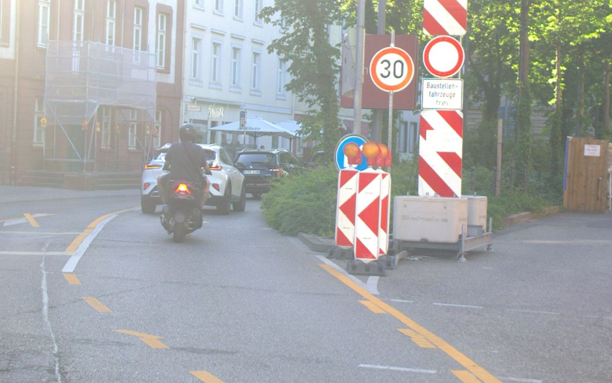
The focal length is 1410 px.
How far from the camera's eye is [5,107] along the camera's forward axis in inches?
1813

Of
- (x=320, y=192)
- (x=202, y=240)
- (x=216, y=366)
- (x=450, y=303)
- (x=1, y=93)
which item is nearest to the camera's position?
(x=216, y=366)

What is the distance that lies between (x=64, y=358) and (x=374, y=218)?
7.77m

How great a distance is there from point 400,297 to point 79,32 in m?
37.7

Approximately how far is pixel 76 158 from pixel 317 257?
32689mm

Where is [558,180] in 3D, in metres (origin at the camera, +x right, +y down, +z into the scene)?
(7.36, -0.33, 41.15)

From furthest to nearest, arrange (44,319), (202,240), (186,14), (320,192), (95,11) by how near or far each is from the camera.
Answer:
(186,14), (95,11), (320,192), (202,240), (44,319)

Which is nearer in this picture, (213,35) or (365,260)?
(365,260)

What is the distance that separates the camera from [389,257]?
19.3m

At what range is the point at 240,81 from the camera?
6580cm

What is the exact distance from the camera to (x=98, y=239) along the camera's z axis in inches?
760

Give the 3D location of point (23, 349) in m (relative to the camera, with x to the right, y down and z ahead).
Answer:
(-1.94, 1.07, 9.63)

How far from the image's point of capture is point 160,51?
171 ft

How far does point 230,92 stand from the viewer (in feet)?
212

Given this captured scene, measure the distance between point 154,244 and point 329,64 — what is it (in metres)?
17.4

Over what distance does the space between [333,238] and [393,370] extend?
10.5 meters

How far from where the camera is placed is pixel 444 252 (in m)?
19.7

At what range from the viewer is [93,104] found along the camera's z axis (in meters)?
47.6

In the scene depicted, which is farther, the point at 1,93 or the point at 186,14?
the point at 186,14

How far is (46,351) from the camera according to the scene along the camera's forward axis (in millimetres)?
9555

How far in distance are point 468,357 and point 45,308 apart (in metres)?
3.77

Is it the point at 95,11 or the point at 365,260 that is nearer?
the point at 365,260

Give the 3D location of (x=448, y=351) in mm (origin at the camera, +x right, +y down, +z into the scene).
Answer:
(1031, 1146, 10207)
